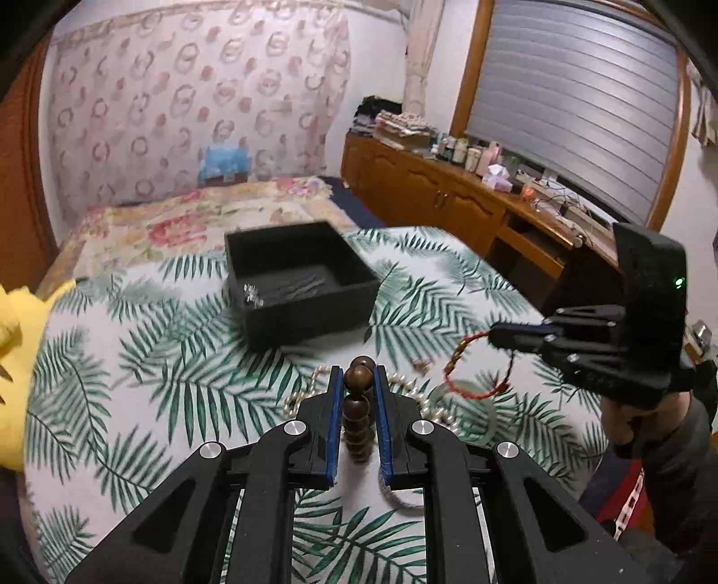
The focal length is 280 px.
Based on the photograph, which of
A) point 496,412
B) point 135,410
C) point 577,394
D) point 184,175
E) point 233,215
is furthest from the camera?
point 184,175

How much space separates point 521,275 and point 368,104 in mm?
1681

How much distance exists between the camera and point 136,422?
15.6cm

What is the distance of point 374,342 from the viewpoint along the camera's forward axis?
27.5 cm

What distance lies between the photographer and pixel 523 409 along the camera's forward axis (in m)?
0.24

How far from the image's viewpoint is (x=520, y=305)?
37.6 cm

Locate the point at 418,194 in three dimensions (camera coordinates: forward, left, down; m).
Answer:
(1.548, -0.363, -0.671)

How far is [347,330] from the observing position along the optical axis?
28.0cm

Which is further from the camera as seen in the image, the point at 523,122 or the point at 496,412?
the point at 523,122

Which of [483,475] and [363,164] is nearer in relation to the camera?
[483,475]

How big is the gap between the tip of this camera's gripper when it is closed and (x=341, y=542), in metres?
0.12

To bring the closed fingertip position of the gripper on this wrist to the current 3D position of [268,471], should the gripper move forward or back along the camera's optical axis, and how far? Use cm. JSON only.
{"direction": "back", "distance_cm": 7.2}

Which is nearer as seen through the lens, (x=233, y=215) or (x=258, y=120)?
(x=233, y=215)

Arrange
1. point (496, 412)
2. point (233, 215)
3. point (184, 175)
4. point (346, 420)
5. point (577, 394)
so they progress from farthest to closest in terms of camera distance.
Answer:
point (184, 175), point (233, 215), point (577, 394), point (496, 412), point (346, 420)

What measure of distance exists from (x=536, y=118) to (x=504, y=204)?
770mm

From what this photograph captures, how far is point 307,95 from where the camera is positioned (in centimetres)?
157.9

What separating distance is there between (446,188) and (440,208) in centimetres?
12.0

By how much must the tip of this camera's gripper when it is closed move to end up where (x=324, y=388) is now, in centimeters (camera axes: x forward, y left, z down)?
(9.7, 2.9, 3.6)

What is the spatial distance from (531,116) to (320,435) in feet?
6.34

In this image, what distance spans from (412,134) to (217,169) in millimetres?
1329

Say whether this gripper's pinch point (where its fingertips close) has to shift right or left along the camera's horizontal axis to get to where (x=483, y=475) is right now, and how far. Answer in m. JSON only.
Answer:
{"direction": "right", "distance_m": 0.037}

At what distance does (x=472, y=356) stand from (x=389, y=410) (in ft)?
0.74

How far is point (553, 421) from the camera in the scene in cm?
23.0

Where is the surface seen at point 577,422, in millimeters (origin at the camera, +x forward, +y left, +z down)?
(231, -261, 138)

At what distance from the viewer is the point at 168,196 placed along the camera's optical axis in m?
1.54

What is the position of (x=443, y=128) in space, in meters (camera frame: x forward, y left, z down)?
(1.665, -0.625, -1.306)

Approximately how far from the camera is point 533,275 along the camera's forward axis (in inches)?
51.64
